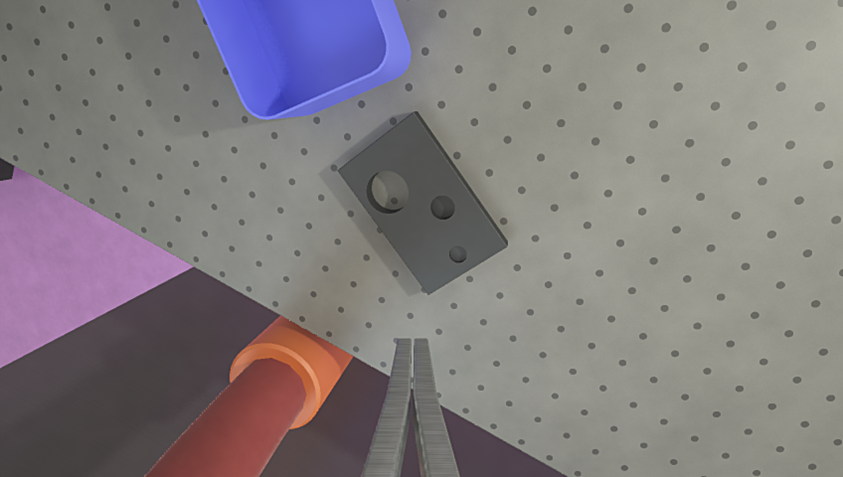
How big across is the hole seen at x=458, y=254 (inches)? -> roughly 0.6 inches
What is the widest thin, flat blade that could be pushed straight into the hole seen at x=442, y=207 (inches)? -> roughly 0.7 inches
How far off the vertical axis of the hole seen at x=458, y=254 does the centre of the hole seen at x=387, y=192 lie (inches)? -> roughly 2.9 inches
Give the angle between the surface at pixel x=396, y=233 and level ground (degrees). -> roughly 0°
